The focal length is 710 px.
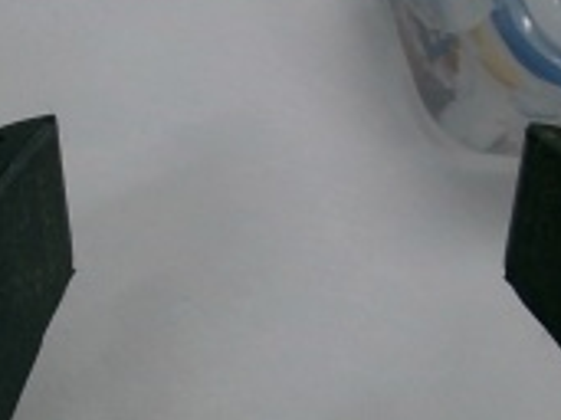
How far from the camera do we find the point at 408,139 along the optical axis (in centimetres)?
21.4

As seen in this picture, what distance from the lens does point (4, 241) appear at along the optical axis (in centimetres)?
8.3

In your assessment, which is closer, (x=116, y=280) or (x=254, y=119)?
(x=116, y=280)

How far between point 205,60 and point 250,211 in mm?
46

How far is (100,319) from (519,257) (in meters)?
0.084

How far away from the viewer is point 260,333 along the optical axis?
0.533 ft

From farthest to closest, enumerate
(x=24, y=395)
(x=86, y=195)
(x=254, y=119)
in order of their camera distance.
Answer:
(x=254, y=119) → (x=86, y=195) → (x=24, y=395)

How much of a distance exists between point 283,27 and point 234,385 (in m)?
0.110

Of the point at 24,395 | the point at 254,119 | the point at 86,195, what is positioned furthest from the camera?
the point at 254,119

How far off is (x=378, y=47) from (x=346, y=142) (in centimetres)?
4.3

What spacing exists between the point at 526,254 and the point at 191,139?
96 mm

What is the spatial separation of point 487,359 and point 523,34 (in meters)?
0.084

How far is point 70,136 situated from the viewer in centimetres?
16.4

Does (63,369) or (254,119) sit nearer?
(63,369)

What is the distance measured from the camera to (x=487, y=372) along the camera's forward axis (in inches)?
7.31

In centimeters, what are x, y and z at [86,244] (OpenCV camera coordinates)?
(-4.2, 0.7, 15.4)

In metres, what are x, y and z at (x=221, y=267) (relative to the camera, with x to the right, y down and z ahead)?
(-0.014, 0.013, 0.166)

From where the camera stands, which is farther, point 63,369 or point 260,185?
point 260,185

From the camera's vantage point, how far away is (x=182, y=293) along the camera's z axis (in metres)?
0.158

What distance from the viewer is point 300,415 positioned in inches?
6.19

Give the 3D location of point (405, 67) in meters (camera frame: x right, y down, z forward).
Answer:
(0.039, -0.046, 0.228)

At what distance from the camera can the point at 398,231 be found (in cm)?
19.5

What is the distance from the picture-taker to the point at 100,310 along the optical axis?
14.8cm
